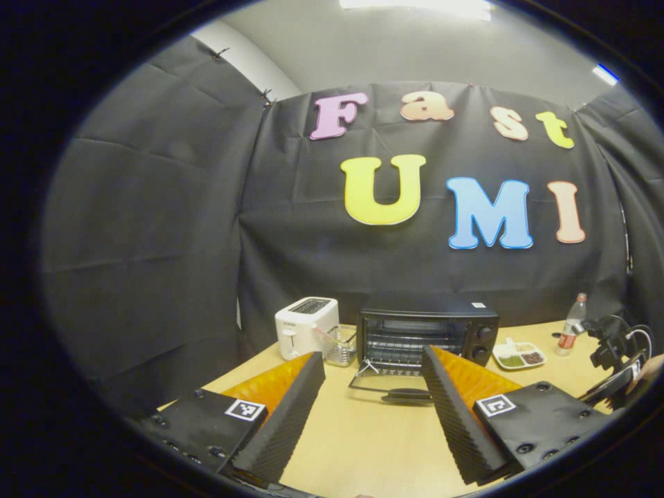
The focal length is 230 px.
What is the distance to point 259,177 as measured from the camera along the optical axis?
1058mm

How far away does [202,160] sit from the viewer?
0.802m

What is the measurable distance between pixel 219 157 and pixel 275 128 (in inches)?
16.32

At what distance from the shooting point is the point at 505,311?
0.677 meters

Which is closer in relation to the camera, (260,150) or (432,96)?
(432,96)

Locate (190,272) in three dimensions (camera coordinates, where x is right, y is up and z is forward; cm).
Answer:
(-57.6, -9.9, 75.6)

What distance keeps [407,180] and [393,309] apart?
604mm

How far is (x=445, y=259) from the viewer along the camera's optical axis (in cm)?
78.7

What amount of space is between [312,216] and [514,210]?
35.10 inches

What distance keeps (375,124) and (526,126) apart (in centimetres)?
83.4

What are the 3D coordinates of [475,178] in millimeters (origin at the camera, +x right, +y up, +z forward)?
(595, 353, 750)

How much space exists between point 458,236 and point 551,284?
53.5 centimetres

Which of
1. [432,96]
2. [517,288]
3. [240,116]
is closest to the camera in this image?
[517,288]

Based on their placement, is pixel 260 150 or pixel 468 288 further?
pixel 260 150

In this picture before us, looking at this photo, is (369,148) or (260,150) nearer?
(369,148)

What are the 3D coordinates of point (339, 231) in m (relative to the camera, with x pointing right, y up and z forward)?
(0.032, 0.084, 0.921)

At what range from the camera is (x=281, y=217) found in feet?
3.266

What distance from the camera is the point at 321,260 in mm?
945

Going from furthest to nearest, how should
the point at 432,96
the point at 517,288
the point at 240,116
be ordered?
1. the point at 240,116
2. the point at 432,96
3. the point at 517,288

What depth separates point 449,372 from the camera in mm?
91

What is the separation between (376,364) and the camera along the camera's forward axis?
51.6cm

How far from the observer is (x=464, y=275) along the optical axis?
0.757 metres

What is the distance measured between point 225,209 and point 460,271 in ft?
3.463
